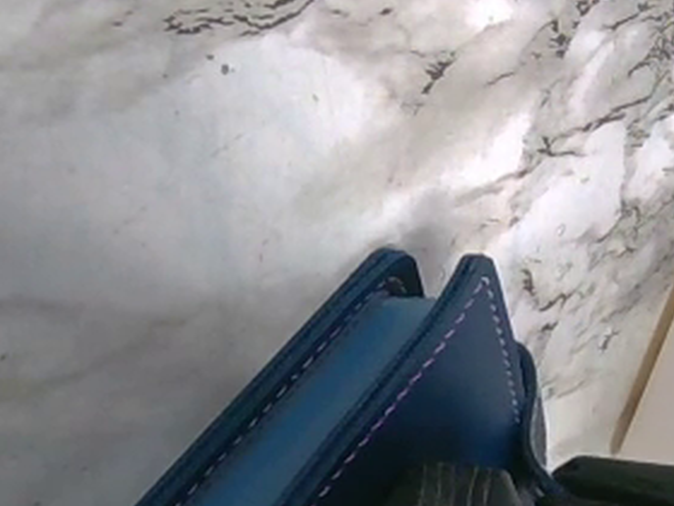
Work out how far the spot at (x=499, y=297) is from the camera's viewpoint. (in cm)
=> 14.8 cm
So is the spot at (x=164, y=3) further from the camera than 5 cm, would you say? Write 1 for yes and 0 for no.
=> 1
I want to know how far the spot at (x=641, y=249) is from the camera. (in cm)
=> 23.3 cm
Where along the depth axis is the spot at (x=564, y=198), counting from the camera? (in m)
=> 0.188 m
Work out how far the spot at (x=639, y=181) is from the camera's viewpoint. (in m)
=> 0.214 m
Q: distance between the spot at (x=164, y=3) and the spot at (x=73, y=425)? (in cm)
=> 4.8 cm
